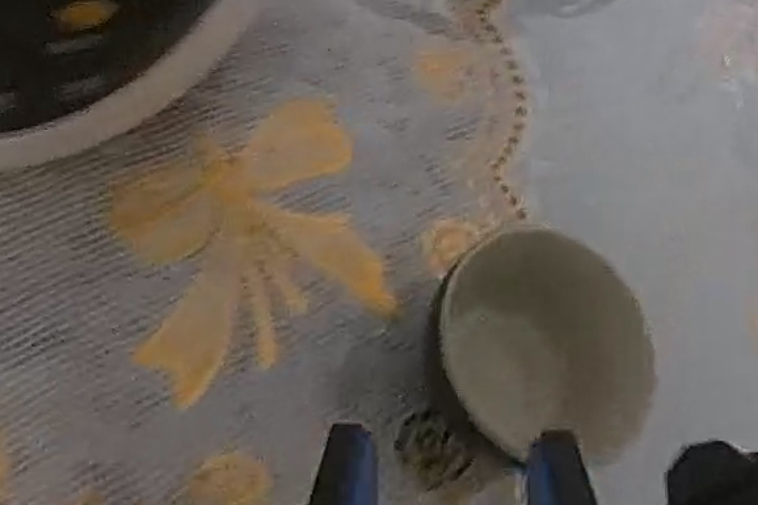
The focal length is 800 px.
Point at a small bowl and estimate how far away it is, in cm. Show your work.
Position in the image: (539, 341)
Edge pixels: (457, 262), (632, 437)
Size in the image = √((632 - 457)² + (437 - 262)²) = 247 px
True size ≈ 5.9 cm
Distance from the camera = focal length · true size / size in the image = 800 · 5.9 / 247 = 19.1 cm
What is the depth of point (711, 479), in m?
0.146
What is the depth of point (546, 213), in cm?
23.8
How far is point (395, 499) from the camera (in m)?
0.183
